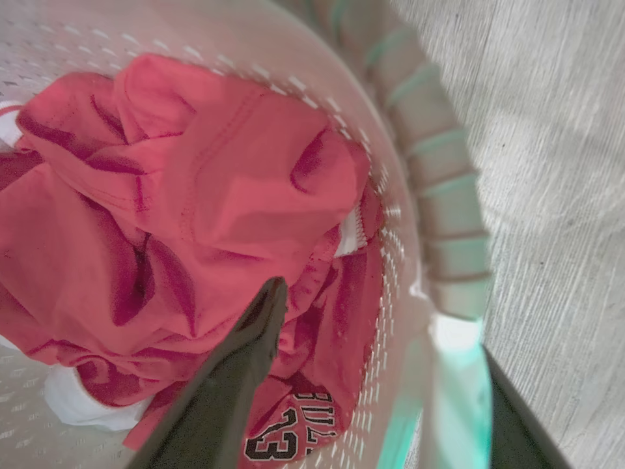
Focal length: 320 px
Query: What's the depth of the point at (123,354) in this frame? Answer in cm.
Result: 17.7 centimeters.
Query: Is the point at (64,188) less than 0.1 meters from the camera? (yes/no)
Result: No.
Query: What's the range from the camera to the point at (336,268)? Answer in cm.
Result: 17.2 centimeters.
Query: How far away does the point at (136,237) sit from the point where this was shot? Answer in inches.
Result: 7.0 inches.
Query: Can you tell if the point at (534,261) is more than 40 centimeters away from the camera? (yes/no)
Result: No.
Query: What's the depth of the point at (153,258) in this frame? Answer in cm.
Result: 17.0 centimeters.
